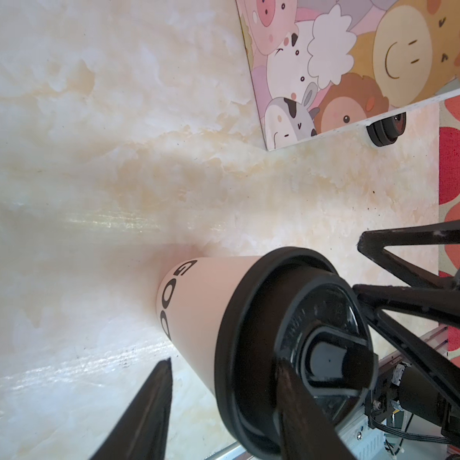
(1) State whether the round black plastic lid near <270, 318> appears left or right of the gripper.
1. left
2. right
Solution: 2. right
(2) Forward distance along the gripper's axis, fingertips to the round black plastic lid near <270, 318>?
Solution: 1.4 cm
